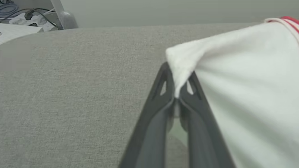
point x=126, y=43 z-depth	36cm
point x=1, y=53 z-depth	39cm
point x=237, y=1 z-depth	56cm
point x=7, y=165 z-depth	25cm
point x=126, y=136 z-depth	25cm
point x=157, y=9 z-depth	60cm
